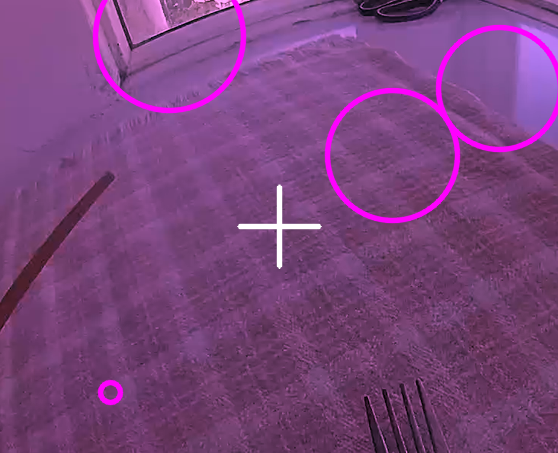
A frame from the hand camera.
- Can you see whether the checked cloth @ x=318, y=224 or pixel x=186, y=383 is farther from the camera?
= checked cloth @ x=318, y=224
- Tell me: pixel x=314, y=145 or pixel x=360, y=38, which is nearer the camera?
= pixel x=314, y=145
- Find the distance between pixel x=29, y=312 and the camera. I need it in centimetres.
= 26.5
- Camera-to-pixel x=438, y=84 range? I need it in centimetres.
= 32.7
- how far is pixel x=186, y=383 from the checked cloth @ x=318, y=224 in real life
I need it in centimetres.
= 10.1
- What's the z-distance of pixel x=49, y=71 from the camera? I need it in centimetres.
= 44.9
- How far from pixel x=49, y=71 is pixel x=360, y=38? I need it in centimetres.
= 32.3
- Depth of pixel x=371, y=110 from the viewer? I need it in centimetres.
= 31.6
